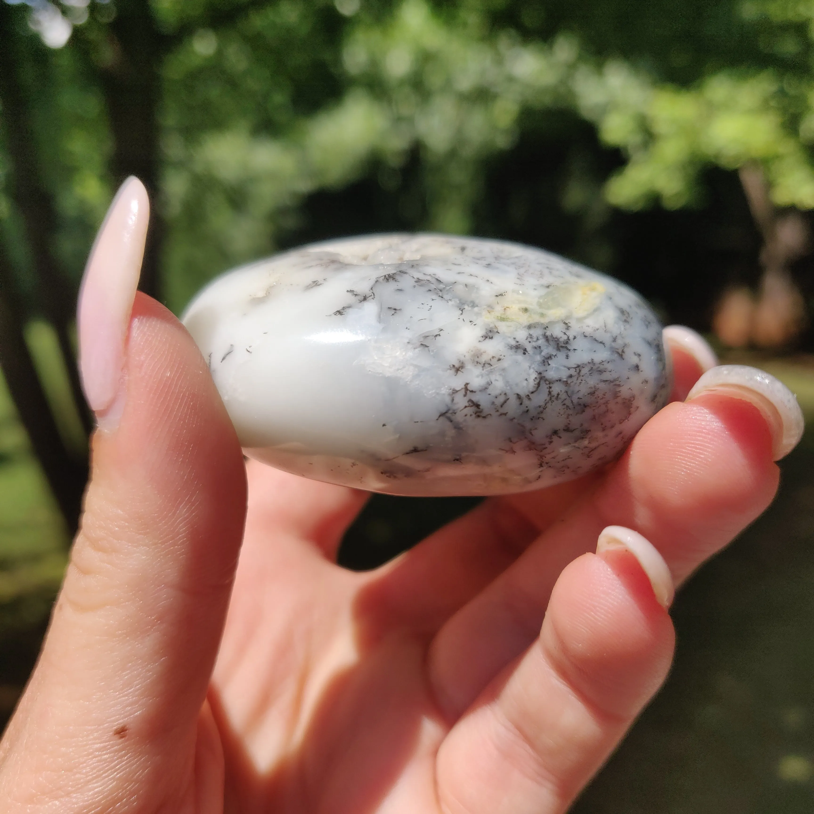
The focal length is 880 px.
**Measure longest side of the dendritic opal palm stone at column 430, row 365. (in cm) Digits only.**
5.6

